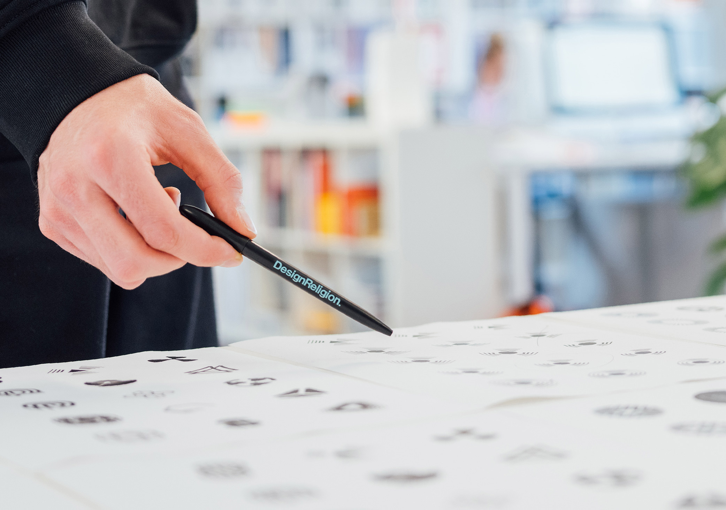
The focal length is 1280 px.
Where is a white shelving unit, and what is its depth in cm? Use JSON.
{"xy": [389, 264], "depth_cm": 445.1}
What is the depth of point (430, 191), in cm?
430.4
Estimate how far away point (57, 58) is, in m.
1.22
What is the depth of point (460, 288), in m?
4.38
